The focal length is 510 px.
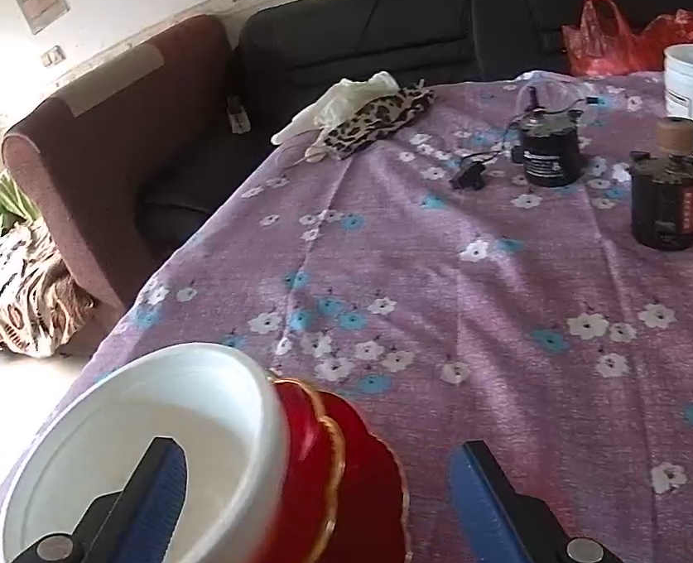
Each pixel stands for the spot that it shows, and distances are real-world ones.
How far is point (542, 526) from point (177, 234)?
147.1 centimetres

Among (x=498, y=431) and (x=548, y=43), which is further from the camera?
(x=548, y=43)

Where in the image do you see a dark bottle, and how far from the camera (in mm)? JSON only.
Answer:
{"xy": [666, 194], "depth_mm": 304}

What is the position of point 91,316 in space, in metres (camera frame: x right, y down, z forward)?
(-0.839, 0.108, 1.523)

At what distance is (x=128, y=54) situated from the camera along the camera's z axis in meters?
1.404

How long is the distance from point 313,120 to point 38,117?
91.8 centimetres

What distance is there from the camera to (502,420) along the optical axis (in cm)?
26.9

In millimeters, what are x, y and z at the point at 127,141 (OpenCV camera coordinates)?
(-645, -428, 1379)

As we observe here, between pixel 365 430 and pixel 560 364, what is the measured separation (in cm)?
13.2

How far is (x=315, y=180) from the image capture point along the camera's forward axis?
582 millimetres

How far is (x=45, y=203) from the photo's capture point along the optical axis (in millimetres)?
1229

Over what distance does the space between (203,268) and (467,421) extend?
302 mm

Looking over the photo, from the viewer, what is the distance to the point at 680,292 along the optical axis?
0.293m

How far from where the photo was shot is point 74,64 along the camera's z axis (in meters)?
2.102

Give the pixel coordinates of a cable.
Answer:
[469, 175]

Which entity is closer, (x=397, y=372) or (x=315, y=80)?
(x=397, y=372)

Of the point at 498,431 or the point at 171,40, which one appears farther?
the point at 171,40

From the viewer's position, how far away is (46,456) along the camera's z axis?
218 millimetres

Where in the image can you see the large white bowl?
(225,481)

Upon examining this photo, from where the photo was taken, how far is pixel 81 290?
1.475 m
